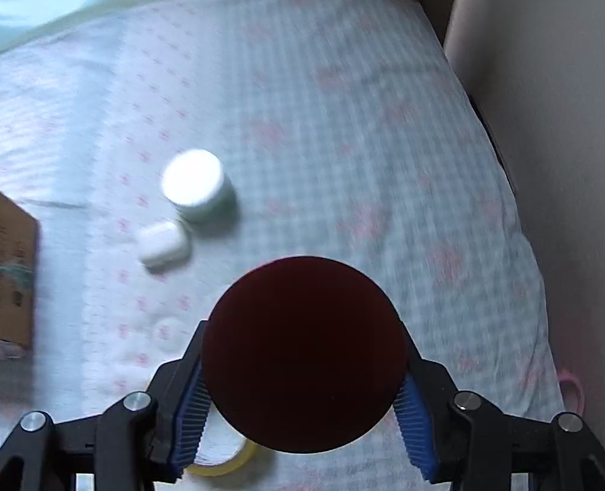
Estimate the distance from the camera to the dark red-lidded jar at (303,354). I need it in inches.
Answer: 3.2 in
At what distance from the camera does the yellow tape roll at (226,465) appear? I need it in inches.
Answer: 10.5 in
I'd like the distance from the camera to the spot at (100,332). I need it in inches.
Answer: 13.8 in
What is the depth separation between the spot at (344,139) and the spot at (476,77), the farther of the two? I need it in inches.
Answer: 8.8 in
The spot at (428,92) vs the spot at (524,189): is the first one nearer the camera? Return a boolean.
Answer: true
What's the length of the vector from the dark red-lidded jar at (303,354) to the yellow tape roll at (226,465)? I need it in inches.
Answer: 10.0 in
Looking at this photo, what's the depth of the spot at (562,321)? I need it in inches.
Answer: 18.6 in
